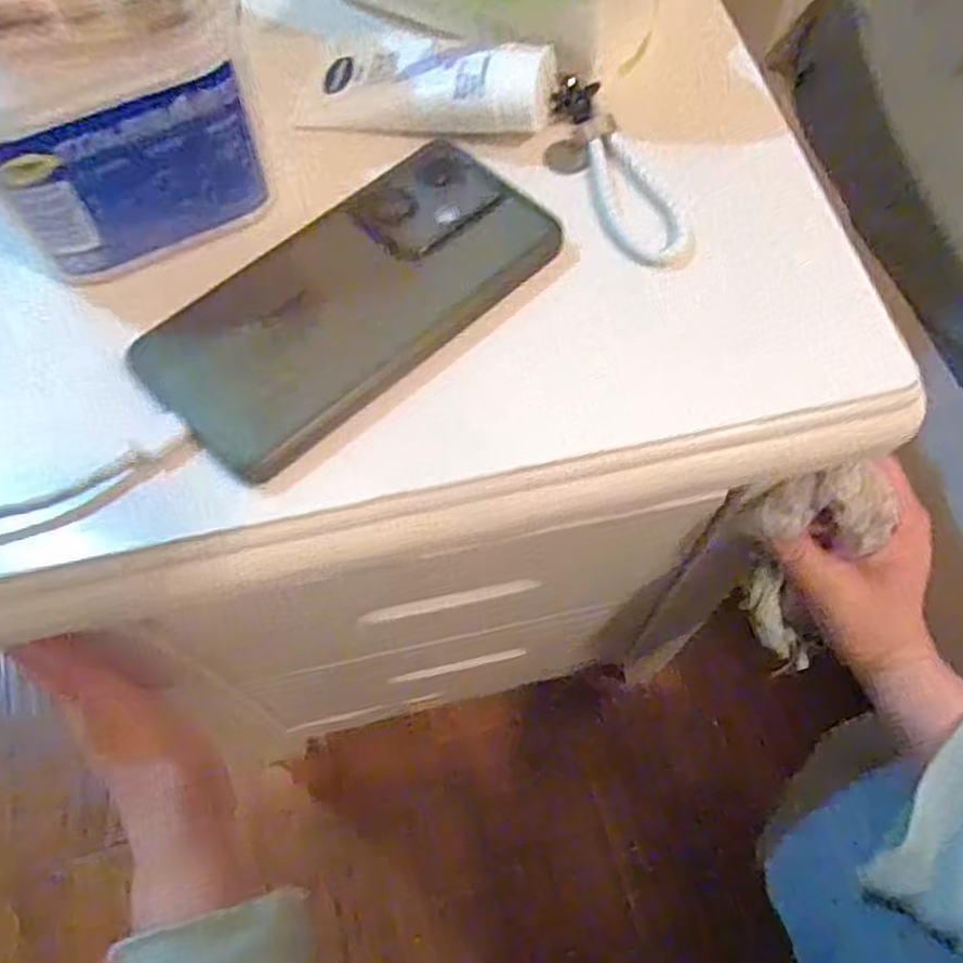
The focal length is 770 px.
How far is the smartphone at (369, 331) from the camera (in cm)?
29.9
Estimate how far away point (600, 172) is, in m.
0.323
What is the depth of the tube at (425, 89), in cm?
34.0
